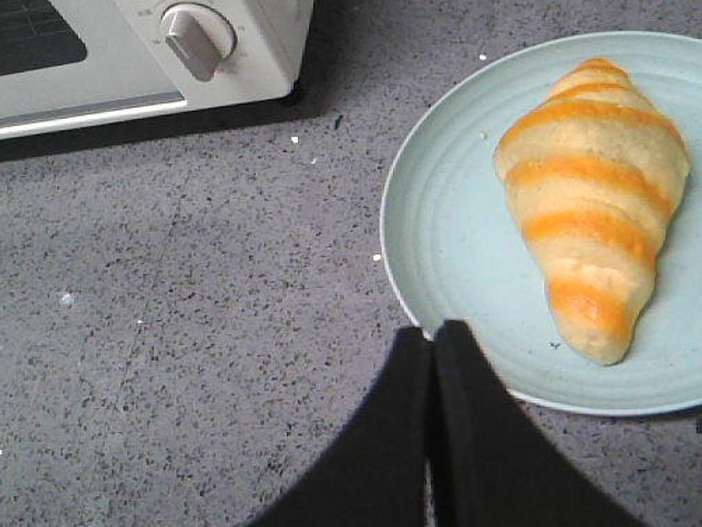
Suppose a sheet of paper hides the photo's right half. Would most of the golden-brown bread @ <592, 168> be hidden? Answer: Yes
Would lifting the golden-brown bread @ <592, 168> straight up in the picture leave it on the right side of the image? Answer: Yes
